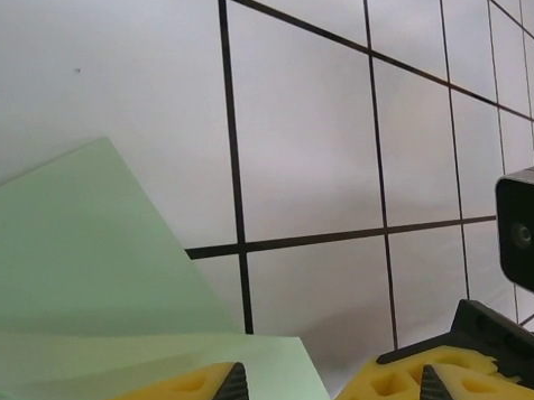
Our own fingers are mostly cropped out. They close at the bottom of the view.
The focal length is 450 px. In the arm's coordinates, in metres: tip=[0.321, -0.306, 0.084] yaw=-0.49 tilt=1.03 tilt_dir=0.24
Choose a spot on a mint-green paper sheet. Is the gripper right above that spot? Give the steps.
Mint-green paper sheet: pixel (94, 308)
Spot straight below the gripper: (152, 351)
Offset right in the picture ≈ -0.019 m
Offset up in the picture ≈ 0.014 m
Picture right, in the arm's axes = (cos(yaw), sin(yaw)) = (cos(-0.49), sin(-0.49)) = (0.882, -0.471)
Picture up, in the arm's axes = (-sin(yaw), cos(yaw)) = (0.471, 0.882)
Move = offset right · picture right + offset up · picture up = -0.019 · (0.882, -0.471) + 0.014 · (0.471, 0.882) = (-0.010, 0.021) m
Target = tip + move = (0.321, -0.306) + (-0.010, 0.021) = (0.311, -0.285) m
Length of the move = √((-0.010)² + 0.021²) = 0.023 m
Lined up (within 0.02 m)? 0.023 ≥ 0.02, so no
